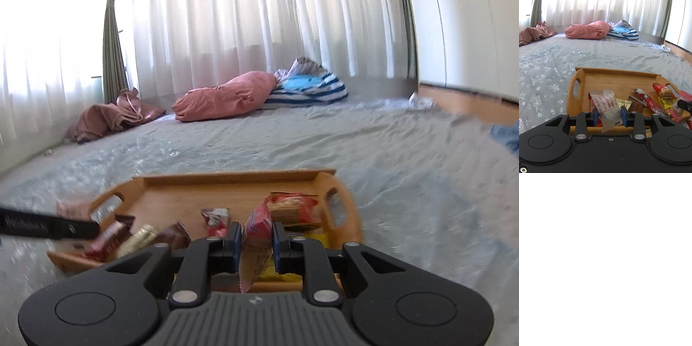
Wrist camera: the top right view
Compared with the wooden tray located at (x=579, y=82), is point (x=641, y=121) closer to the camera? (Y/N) Y.
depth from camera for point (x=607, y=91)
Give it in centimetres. 14.7 centimetres.
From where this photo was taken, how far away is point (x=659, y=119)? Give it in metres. 0.083 metres.
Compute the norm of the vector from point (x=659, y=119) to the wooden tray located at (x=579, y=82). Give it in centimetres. 25.4 centimetres.
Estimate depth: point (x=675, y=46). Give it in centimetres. 112.5 centimetres.
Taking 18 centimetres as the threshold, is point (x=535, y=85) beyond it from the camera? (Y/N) Y.
